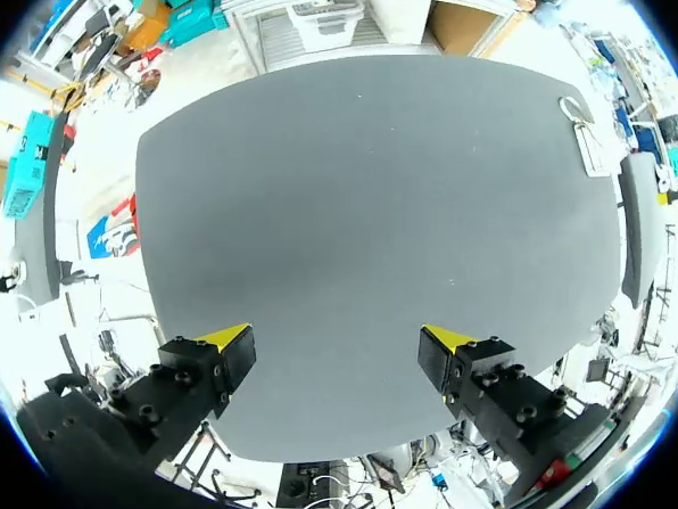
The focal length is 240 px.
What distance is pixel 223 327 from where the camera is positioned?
32.5cm

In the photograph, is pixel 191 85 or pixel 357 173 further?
pixel 191 85

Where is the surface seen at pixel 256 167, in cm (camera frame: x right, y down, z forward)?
(-11.7, -12.2, 31.2)

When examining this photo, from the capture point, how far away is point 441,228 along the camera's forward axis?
32.1 cm

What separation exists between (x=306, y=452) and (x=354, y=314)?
0.307 m

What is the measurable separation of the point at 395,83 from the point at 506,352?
39.1 centimetres

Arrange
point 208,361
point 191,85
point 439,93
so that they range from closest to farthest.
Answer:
point 208,361 < point 439,93 < point 191,85

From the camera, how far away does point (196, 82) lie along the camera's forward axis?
97.6cm

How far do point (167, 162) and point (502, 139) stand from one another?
0.576 meters

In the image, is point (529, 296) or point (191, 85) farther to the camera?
point (191, 85)

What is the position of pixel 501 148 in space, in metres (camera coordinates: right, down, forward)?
(0.279, -0.178, 0.315)

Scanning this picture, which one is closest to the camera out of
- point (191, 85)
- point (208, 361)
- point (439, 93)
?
point (208, 361)

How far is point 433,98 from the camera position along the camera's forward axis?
30.8 cm

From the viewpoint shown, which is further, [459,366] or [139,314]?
[139,314]

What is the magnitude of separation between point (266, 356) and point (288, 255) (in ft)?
0.520

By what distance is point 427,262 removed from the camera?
1.063 ft

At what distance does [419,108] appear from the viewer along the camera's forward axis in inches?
12.19

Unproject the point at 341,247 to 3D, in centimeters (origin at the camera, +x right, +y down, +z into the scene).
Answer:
(0.4, -0.9, 32.1)

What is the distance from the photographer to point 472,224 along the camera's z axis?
32.2 cm

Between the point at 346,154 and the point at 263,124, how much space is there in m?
0.134

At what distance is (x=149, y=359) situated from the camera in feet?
3.336

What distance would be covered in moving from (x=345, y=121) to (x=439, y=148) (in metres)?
0.146

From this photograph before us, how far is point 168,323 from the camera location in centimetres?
32.3
